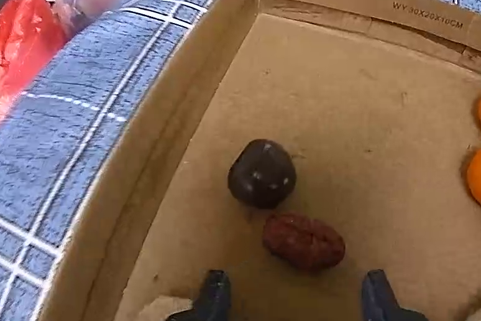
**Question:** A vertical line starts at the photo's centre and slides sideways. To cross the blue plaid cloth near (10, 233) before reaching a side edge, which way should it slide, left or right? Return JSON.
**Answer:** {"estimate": "left"}

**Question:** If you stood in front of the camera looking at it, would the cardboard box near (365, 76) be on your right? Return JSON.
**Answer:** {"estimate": "no"}

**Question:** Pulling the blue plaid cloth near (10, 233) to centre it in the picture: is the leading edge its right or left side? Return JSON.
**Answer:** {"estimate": "right"}

